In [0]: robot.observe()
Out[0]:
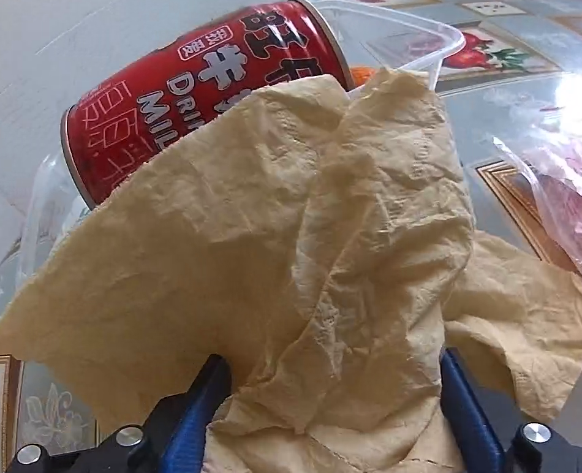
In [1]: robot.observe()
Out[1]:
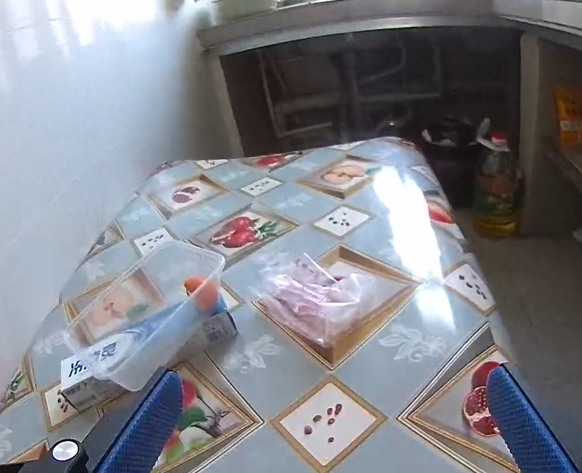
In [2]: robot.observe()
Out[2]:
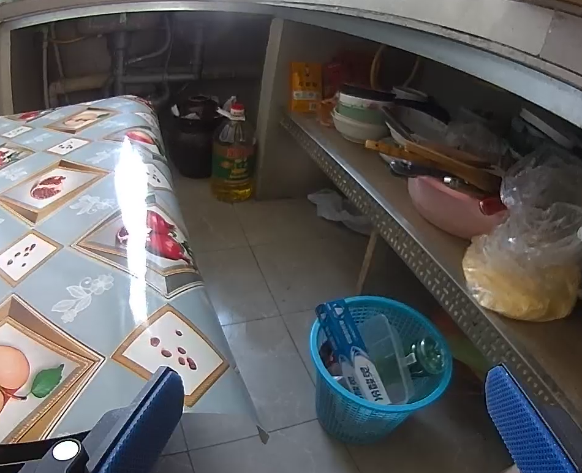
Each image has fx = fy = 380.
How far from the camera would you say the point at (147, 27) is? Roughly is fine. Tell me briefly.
That's 128 cm.
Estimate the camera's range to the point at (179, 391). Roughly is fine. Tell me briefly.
I'd estimate 10 cm.
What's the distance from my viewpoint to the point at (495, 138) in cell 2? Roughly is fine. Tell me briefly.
That's 76 cm.
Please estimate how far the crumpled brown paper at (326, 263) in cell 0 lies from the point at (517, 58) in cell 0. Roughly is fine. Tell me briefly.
Roughly 25 cm in a straight line.
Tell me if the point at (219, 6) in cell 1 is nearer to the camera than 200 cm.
yep
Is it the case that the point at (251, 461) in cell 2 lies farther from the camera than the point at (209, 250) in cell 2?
nope
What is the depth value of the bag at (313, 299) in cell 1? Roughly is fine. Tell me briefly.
I'd say 38 cm.
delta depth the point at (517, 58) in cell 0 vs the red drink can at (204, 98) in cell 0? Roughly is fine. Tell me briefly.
That's about 12 cm.
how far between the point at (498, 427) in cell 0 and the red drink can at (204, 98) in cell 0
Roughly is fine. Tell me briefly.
Best guess: 11 cm.
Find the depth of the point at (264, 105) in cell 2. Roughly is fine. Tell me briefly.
Roughly 122 cm from the viewpoint.
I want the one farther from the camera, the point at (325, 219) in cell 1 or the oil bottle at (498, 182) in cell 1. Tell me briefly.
Farther: the oil bottle at (498, 182) in cell 1
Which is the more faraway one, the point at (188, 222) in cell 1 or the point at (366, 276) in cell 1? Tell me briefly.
The more distant is the point at (188, 222) in cell 1.
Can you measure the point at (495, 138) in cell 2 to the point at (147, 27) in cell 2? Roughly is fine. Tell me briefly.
roughly 132 cm
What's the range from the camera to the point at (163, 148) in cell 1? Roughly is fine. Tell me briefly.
Depth: 91 cm.
